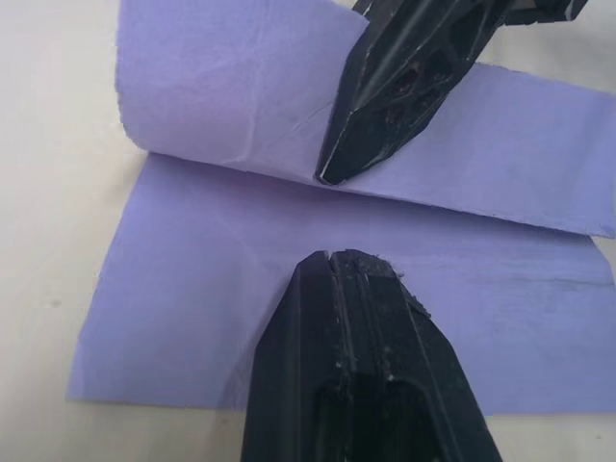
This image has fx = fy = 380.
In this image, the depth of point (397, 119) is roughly 9 cm.
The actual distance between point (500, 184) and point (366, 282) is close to 6 cm.
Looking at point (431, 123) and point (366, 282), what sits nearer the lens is point (366, 282).
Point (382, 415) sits 5 cm from the camera.
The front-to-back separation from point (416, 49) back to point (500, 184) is 3 cm.
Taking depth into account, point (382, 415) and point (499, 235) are 8 cm apart.
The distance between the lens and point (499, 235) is 11 cm.
